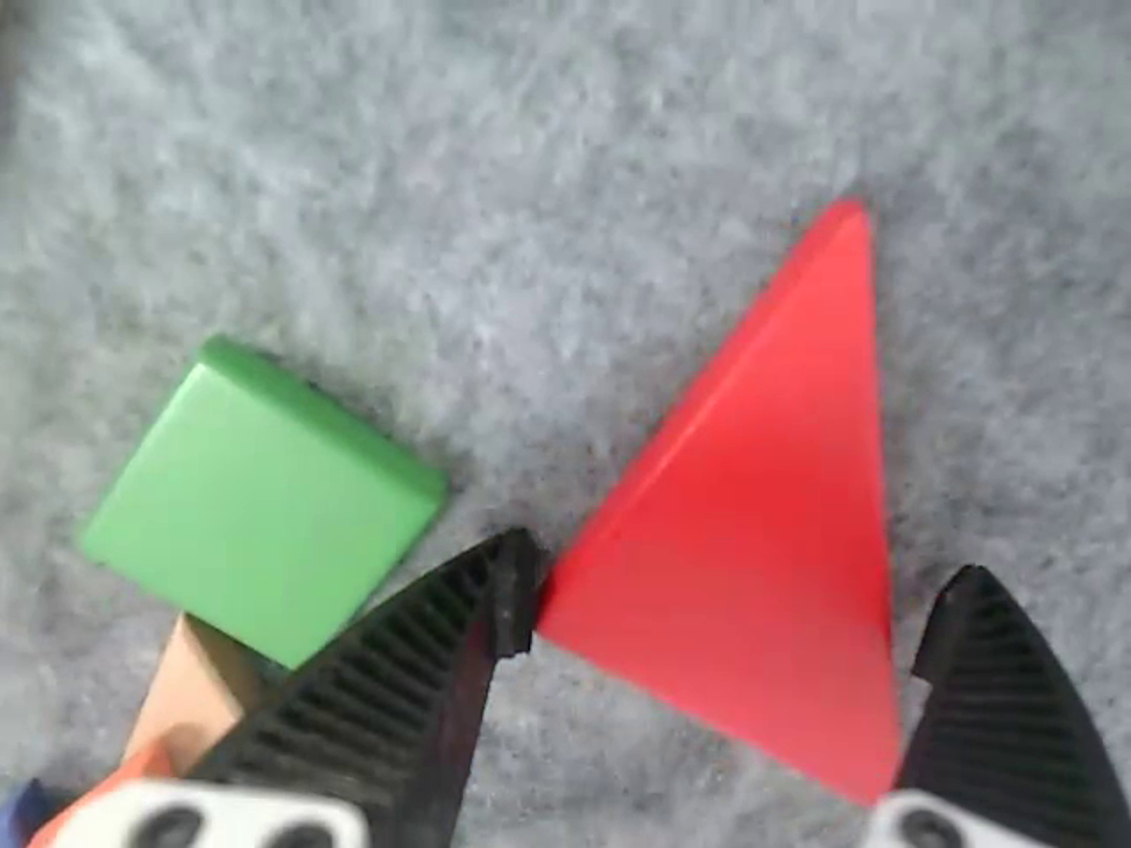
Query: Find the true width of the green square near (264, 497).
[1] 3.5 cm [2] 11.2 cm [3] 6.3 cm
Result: [1]
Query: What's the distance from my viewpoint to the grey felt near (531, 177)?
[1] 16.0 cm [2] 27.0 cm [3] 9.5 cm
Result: [3]
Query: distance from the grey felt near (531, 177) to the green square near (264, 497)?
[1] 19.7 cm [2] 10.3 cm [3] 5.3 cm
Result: [3]
